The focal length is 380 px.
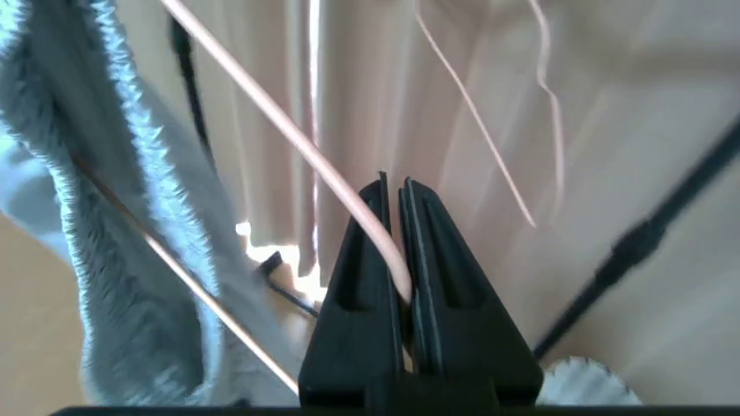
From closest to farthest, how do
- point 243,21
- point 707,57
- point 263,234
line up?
point 707,57, point 243,21, point 263,234

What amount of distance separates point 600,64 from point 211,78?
0.749 m

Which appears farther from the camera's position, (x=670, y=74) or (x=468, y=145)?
(x=468, y=145)

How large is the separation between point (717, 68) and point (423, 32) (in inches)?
14.65

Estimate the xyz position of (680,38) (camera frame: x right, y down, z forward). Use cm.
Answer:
(37.2, -20.3, 44.5)

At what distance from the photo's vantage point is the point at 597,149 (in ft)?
1.900

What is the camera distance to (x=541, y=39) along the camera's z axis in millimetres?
523

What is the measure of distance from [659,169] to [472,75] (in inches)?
12.35

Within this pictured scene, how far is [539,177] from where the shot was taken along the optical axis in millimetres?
659

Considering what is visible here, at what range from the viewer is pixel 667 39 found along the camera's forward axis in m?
0.451

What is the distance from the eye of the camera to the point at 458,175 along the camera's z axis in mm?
723

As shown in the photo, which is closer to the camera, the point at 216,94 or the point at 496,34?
the point at 496,34

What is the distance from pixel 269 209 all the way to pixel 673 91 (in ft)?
2.936

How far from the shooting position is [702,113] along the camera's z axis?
19.25 inches

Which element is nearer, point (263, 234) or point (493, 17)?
point (493, 17)

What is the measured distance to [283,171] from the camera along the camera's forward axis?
0.919 meters

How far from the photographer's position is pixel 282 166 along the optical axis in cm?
91.0

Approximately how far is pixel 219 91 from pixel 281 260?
0.547m

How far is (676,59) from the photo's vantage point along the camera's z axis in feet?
1.508

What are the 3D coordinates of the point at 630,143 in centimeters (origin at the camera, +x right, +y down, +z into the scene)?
(38.7, -9.5, 55.2)

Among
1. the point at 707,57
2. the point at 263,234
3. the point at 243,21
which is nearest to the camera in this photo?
the point at 707,57

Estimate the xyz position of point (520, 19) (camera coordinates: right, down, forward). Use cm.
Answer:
(21.1, -26.3, 51.9)

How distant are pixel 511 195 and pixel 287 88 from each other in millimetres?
475
